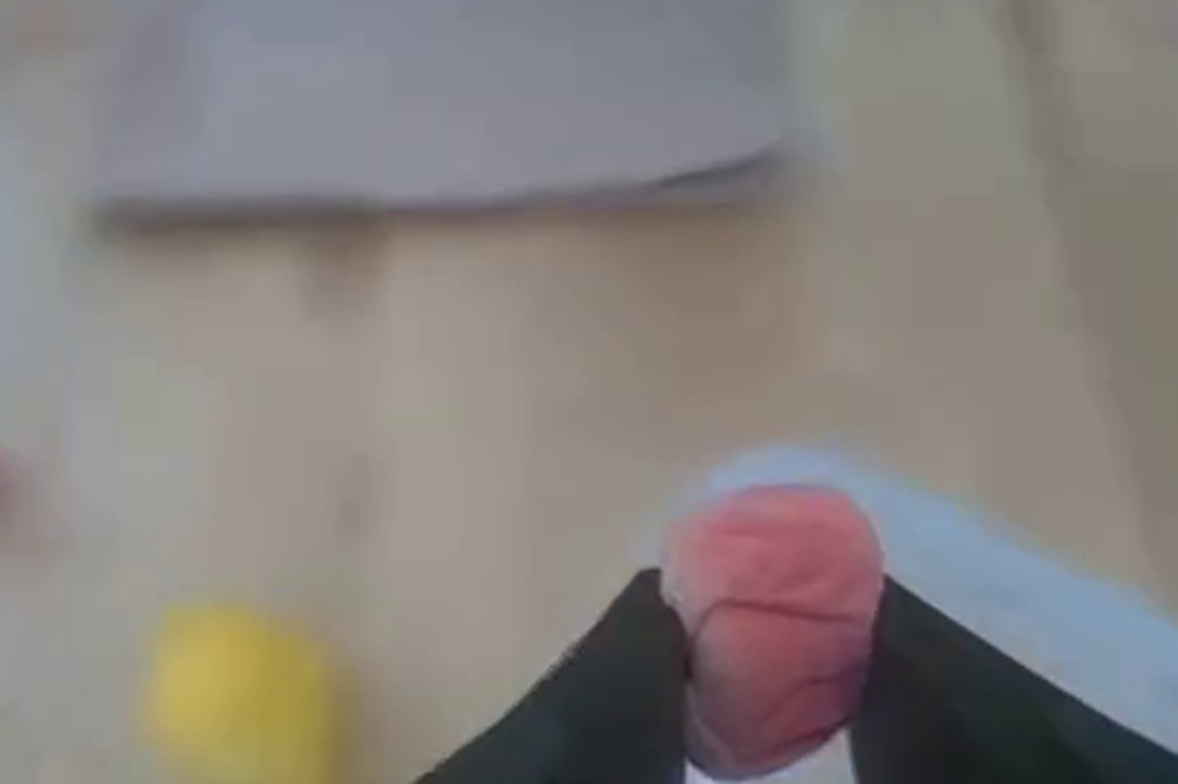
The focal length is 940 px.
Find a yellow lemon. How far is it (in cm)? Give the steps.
Location: (244, 689)
Edge pixels: (146, 701), (334, 701)
Size in pixels = 334 - 146 = 188 px
Physical size ≈ 4.4 cm
Depth = focal length * physical size / size in pixels = 940 * 4.4 / 188 = 22.0 cm
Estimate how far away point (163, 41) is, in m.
0.32
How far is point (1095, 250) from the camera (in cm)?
32.0
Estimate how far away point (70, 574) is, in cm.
25.6
